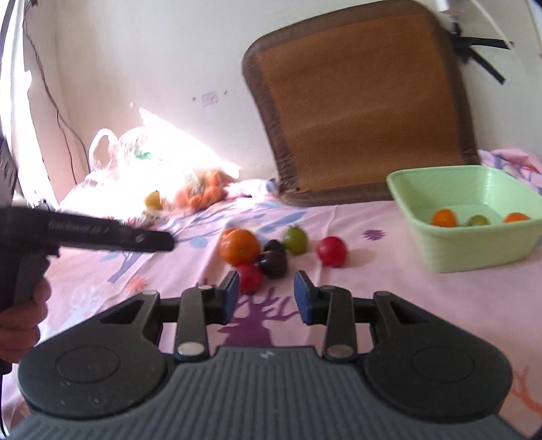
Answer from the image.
Input: I want the one farther from the camera, the light green tub at column 474, row 250 or the brown woven cushion at column 366, row 108.
Output: The brown woven cushion.
Input: What's the additional depth of point column 353, row 46 compared with point column 342, row 313? In cm, please.
Output: 25.8 centimetres.
Input: Give me the direct distance from the brown woven cushion at column 366, row 108 to the light green tub at column 474, row 250. In cm, please.
Output: 30.9 centimetres.
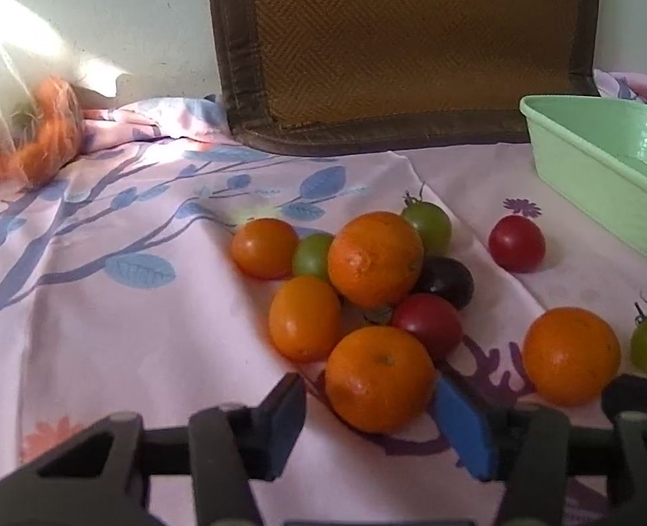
Input: I want the one farther from the camera, point column 282, row 52 or point column 22, row 337.
Output: Point column 282, row 52.
Input: What's the additional depth of point column 40, row 13 compared with point column 115, row 479? In cm, please.
Output: 25.6 centimetres.
Input: Give me the direct distance from point column 22, row 337 to point column 115, row 479. In cm, please.
Output: 16.1 centimetres.
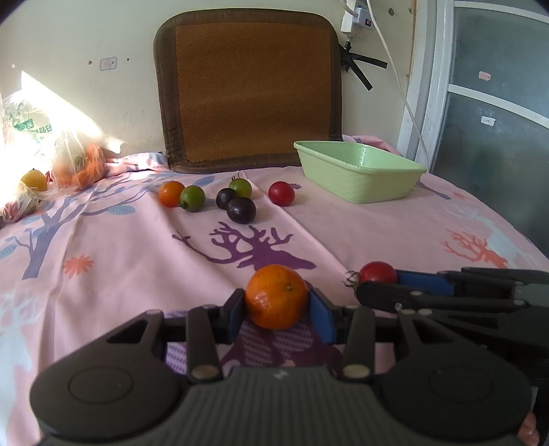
Input: I want the one farther from the camera, point column 246, row 235 or the pink printed bedspread at column 395, row 226.
Output: The pink printed bedspread at column 395, row 226.
Input: What's the additional depth of point column 241, row 22 compared with point column 465, row 276? In cm, please.
Output: 20.9 centimetres.
Input: Give me the direct distance from the pink printed bedspread at column 395, row 226 to the green basin at column 360, row 172. In cm, please.
Output: 7.7 centimetres.
